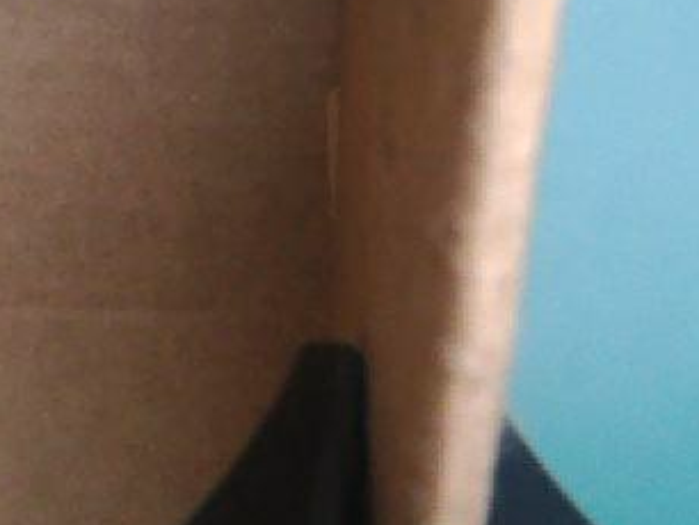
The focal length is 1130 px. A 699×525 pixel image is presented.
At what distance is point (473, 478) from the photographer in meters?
0.076

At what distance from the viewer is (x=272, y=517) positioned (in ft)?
0.285

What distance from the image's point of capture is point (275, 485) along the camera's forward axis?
9.1cm

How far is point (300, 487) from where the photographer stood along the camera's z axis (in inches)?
3.60
